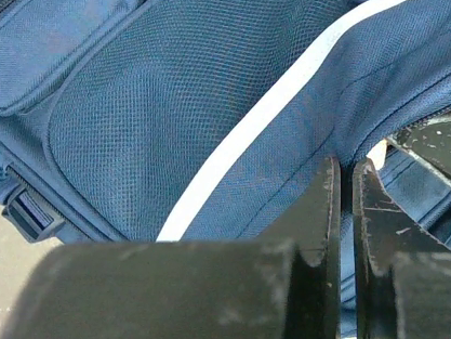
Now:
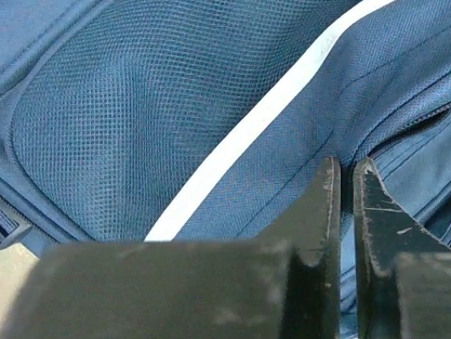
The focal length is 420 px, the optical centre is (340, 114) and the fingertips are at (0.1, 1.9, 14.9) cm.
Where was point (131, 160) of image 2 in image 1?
[149, 157]
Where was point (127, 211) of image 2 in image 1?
[146, 205]
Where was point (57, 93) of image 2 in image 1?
[87, 95]
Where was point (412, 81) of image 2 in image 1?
[412, 82]
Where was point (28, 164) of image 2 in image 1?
[62, 161]
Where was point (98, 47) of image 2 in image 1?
[127, 54]
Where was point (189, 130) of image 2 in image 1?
[199, 128]
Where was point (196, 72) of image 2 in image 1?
[207, 72]
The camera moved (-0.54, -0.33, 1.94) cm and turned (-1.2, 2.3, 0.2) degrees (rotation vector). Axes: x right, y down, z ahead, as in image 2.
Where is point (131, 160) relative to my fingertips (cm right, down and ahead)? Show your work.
Same point in image 1: (149, 157)
Lens distortion: small
Corrected for the turn = (149, 157) rotated by (1.2, -2.3, -0.2) degrees = (129, 150)
Parallax in y = 150 - 160 = -10 px
Pixels from centre = 150 - 114 = 36 px
Depth = (focal length * move down - pixels from centre * move ahead) / parallax = (420 * (-0.33) - 36 * 1.94) / (-10) = (-138.6 - 69.84) / (-10) = -208.44 / (-10) = 20.8 cm
Right of the camera = (x - centre x) * depth / focal length = (131 - 340) * 20.8 / 420 = -10.4 cm
Down from the camera = (y - centre y) * depth / focal length = (160 - 114) * 20.8 / 420 = 2.3 cm
From the fingertips = (right, down, depth) - fingertips = (-10.4, 2.3, 20.8) - (0.1, 1.9, 14.9) = (-10.5, 0.4, 5.9) cm
Is that point where the fingertips would close? no
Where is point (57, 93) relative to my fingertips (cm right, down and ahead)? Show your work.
Same point in image 1: (87, 95)
Lens distortion: small
Corrected for the turn = (87, 95) rotated by (1.2, -2.3, -0.2) degrees = (63, 87)
Parallax in x = 63 - 57 = 6 px, too small to triangulate
Depth: about 19.8 cm
Right of the camera = (x - centre x) * depth / focal length = (57 - 340) * 19.8 / 420 = -13.3 cm
Down from the camera = (y - centre y) * depth / focal length = (93 - 114) * 19.8 / 420 = -1.0 cm
From the fingertips = (right, down, depth) - fingertips = (-13.3, -1.0, 19.8) - (0.1, 1.9, 14.9) = (-13.4, -2.9, 4.9) cm
Is that point where the fingertips would close? no
